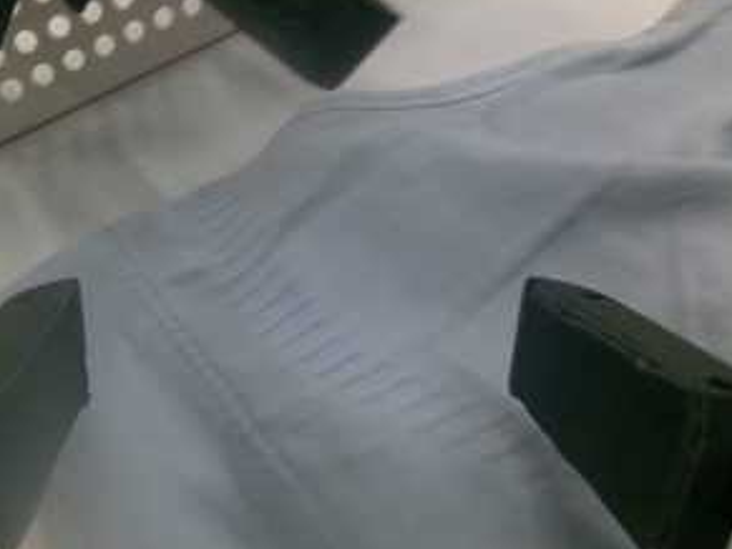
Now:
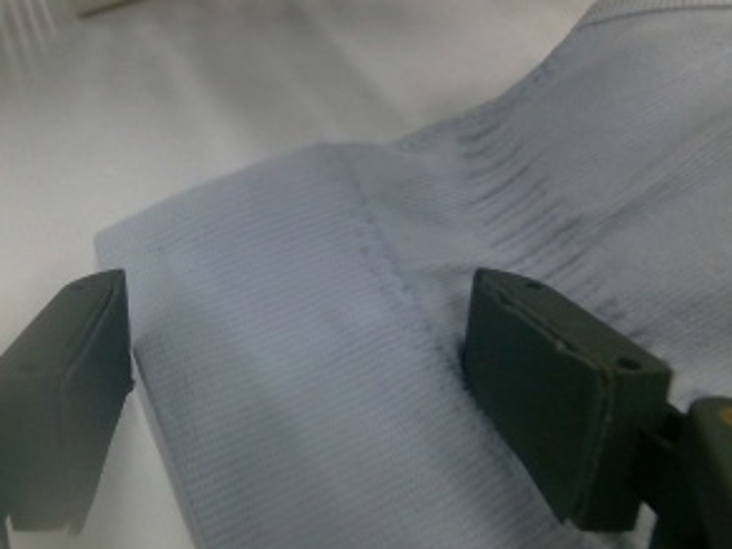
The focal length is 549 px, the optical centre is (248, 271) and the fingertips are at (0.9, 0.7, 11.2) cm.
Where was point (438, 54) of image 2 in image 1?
[208, 159]
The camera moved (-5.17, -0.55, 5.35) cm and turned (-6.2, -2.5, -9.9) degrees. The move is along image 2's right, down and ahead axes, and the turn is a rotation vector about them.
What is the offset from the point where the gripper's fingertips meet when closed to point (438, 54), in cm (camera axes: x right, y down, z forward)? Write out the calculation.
In image 1: (208, 159)
Lens distortion: small
Without the rotation = (208, 159) rotated by (6.2, 2.5, 9.9) degrees = (257, 93)
Shift in x = 257 - 438 = -181 px
Pixels from centre = 257 - 248 = 9 px
Depth = (focal length * move right - pixels from centre * move ahead) / shift = (549 * (-5.17) - 9 * 5.35) / (-181) = (-2838.33 - 48.15) / (-181) = -2886.48 / (-181) = 15.9 cm
Right of the camera = (x - centre x) * depth / focal length = (438 - 248) * 15.9 / 549 = 5.5 cm
Down from the camera = (y - centre y) * depth / focal length = (54 - 271) * 15.9 / 549 = -6.3 cm
From the fingertips = (right, down, depth) - fingertips = (5.5, -6.3, 15.9) - (0.9, 0.7, 11.2) = (4.6, -7.0, 4.7) cm
Would closing now pinch that exact spot? no
